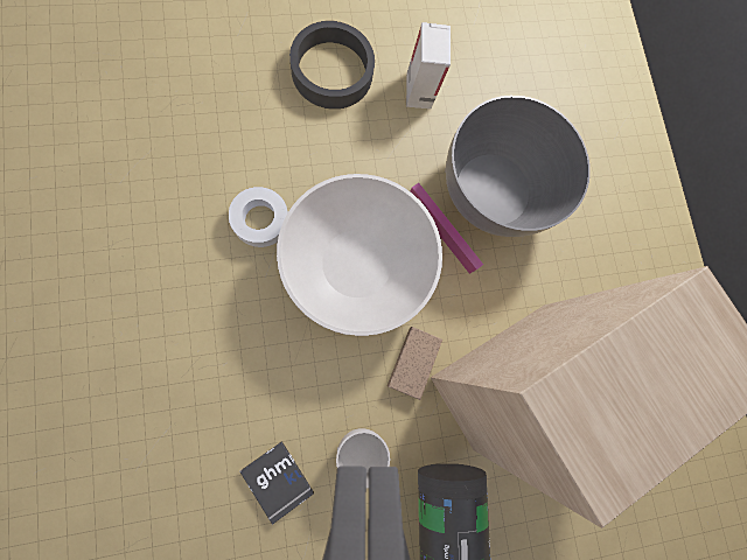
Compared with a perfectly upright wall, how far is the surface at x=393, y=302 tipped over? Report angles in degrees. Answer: Approx. 52 degrees
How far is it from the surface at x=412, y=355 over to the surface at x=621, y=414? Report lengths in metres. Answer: Approx. 0.21 metres
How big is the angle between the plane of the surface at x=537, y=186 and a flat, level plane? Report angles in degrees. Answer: Approx. 50 degrees
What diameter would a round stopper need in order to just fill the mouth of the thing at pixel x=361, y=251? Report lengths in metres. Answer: Approx. 0.15 metres
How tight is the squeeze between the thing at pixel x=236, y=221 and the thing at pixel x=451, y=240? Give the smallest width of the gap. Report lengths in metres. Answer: Approx. 0.13 metres
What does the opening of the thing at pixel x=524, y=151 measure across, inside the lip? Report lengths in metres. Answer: Approx. 0.14 metres
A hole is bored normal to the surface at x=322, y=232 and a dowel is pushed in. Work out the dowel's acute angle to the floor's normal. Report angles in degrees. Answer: Approx. 30 degrees
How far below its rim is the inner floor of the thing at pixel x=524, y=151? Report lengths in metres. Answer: Approx. 0.07 metres
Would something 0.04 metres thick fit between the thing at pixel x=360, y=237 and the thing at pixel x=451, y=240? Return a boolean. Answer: False
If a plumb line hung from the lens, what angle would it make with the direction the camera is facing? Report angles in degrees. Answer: Approx. 12 degrees
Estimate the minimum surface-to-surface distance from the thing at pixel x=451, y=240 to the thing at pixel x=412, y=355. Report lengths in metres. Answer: Approx. 0.08 metres
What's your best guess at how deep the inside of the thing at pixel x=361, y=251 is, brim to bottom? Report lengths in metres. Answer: Approx. 0.05 metres
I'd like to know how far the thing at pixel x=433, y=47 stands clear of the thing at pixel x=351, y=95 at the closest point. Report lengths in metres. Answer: Approx. 0.04 metres
